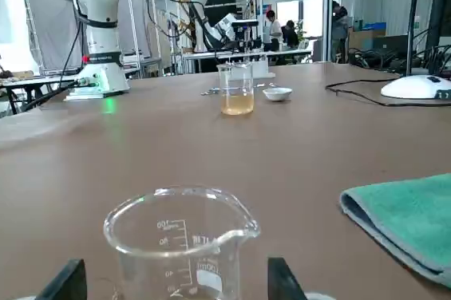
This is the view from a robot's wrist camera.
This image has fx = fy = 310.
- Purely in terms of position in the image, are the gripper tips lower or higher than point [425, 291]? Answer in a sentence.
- The gripper tips are higher in the image.
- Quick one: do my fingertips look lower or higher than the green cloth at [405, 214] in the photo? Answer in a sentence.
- The fingertips are lower in the photo.
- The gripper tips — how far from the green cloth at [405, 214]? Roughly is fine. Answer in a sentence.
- Right now, the green cloth at [405, 214] is 7 inches from the gripper tips.
